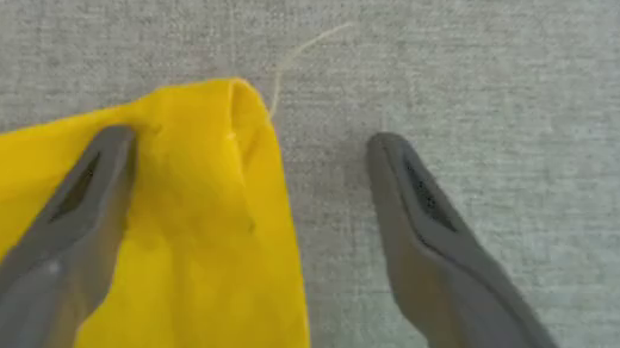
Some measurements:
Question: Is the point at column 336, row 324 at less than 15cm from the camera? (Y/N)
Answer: Y

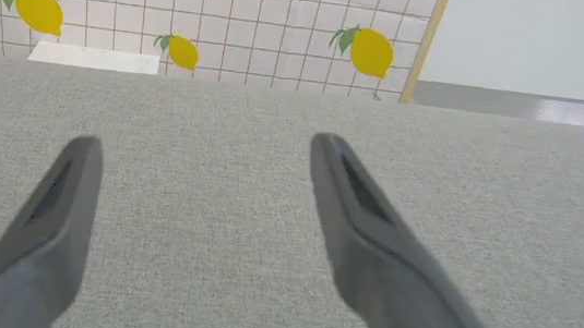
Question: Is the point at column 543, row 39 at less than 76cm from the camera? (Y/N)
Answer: N

